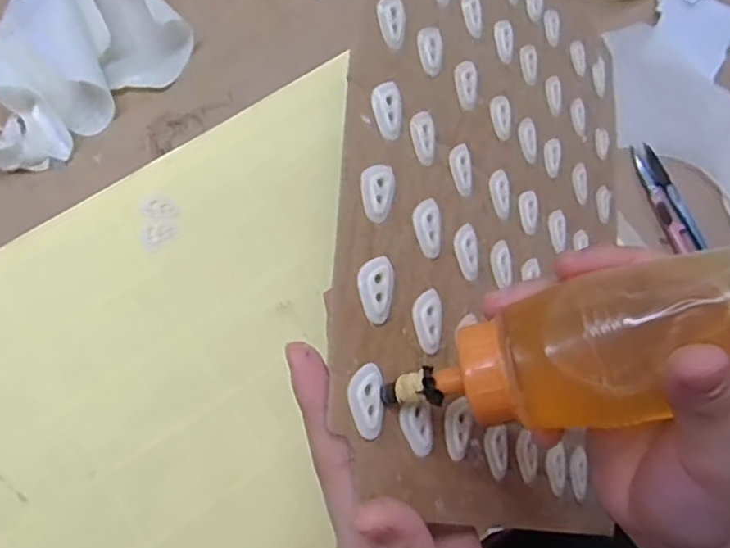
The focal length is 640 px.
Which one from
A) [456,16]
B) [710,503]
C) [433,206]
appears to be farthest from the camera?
[456,16]

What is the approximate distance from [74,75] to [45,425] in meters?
0.225

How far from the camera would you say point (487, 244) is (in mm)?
305

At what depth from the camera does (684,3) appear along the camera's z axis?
47.9 cm

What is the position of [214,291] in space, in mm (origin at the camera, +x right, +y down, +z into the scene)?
(-97, 11, 411)

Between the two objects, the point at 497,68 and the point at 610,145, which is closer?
the point at 497,68

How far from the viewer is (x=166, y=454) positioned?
14.98 inches

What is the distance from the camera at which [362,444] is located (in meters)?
0.220

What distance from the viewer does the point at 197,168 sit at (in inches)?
16.87

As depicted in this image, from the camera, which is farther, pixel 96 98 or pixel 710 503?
pixel 96 98

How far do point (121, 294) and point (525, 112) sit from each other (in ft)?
0.880

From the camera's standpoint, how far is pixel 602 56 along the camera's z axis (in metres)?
0.455

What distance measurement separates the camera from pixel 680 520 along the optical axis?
0.732 feet

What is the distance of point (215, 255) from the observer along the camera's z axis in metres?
0.416

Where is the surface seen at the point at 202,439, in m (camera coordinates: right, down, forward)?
(-0.100, 0.102, 0.387)

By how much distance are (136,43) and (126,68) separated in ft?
0.068

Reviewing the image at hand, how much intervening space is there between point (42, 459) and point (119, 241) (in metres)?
0.142

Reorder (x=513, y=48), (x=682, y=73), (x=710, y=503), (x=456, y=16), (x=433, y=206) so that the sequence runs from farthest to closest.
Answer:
(x=682, y=73), (x=513, y=48), (x=456, y=16), (x=433, y=206), (x=710, y=503)

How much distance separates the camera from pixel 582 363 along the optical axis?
194 millimetres

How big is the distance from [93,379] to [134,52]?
0.751 ft

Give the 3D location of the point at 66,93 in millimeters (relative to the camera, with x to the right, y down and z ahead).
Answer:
(-196, -118, 421)

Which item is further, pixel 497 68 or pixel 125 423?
pixel 125 423

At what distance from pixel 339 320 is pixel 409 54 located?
13.3 centimetres
